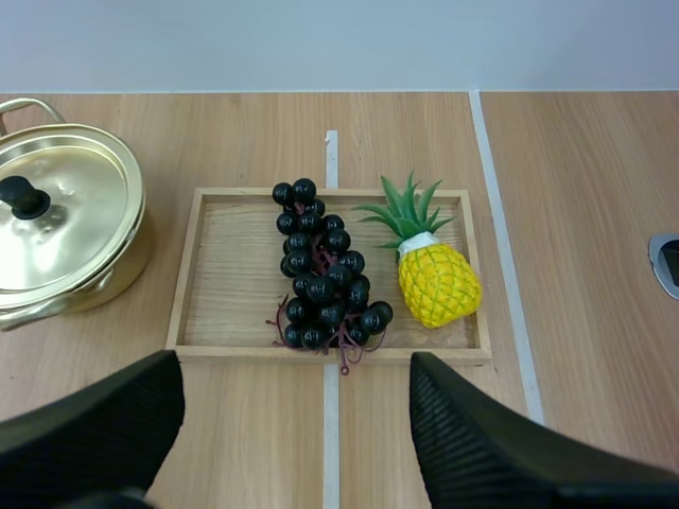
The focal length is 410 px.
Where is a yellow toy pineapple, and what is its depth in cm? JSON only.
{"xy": [439, 283], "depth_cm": 30.9}
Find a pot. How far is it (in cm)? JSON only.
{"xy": [76, 235], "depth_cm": 31.7}
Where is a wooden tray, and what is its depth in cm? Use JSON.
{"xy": [231, 285], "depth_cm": 36.9}
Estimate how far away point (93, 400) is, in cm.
8.0
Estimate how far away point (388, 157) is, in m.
0.437
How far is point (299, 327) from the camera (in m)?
0.325
